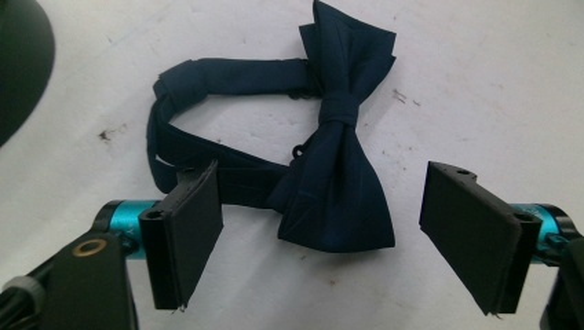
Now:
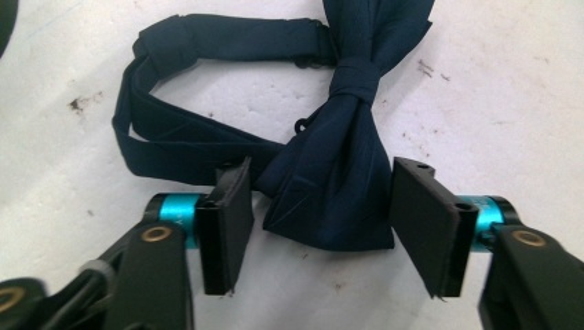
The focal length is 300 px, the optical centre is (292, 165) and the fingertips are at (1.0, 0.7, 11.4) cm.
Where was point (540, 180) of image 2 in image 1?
[500, 187]
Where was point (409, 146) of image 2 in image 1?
[388, 161]
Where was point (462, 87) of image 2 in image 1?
[431, 111]
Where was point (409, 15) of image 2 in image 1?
[376, 53]
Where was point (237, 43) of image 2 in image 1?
[240, 80]
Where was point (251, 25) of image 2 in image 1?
[252, 65]
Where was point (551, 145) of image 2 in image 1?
[509, 157]
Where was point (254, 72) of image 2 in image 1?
[254, 103]
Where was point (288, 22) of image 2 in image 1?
[282, 62]
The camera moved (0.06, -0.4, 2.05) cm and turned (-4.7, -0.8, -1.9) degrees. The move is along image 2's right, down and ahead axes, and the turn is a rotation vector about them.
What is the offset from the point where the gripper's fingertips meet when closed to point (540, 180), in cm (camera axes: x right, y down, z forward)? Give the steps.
Match in image 1: (500, 187)
Lens distortion: small
Corrected for the turn = (500, 187) rotated by (4.7, 0.8, 1.9) degrees = (505, 169)
Disparity in x = 505 - 540 = -35 px
Pixels from centre = 505 - 292 = 213 px
Depth = (focal length · move right - pixels from centre · move ahead) / disparity = (300 · 0.06 - 213 · 2.05) / (-35) = (18 - 436.65) / (-35) = -418.65 / (-35) = 12.0 cm
Right of the camera ≈ 10.1 cm
Down from the camera ≈ 0.6 cm
Offset = (right, down, depth) - fingertips = (10.1, 0.6, 12.0) - (1.0, 0.7, 11.4) = (9.1, -0.1, 0.6) cm
Would closing now pinch that exact spot? no
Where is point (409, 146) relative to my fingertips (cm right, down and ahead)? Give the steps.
Match in image 1: (388, 161)
Lens distortion: small
Corrected for the turn = (388, 161) rotated by (4.7, 0.8, 1.9) degrees = (394, 140)
Disparity in x = 394 - 409 = -15 px
Pixels from centre = 394 - 292 = 102 px
Depth = (focal length · move right - pixels from centre · move ahead) / disparity = (300 · 0.06 - 102 · 2.05) / (-15) = (18 - 209.1) / (-15) = -191.1 / (-15) = 12.7 cm
Right of the camera = (x - centre x) · depth / focal length = (409 - 292) · 12.7 / 300 = 5.0 cm
Down from the camera = (y - centre y) · depth / focal length = (146 - 165) · 12.7 / 300 = -0.8 cm
Offset = (right, down, depth) - fingertips = (5.0, -0.8, 12.7) - (1.0, 0.7, 11.4) = (4.0, -1.5, 1.3) cm
Would closing now pinch that exact spot? no
